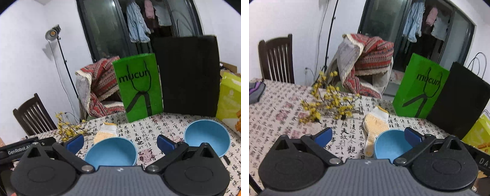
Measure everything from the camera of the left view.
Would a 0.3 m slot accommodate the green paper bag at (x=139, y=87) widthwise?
Yep
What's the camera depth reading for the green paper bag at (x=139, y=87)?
Maybe 0.437 m.
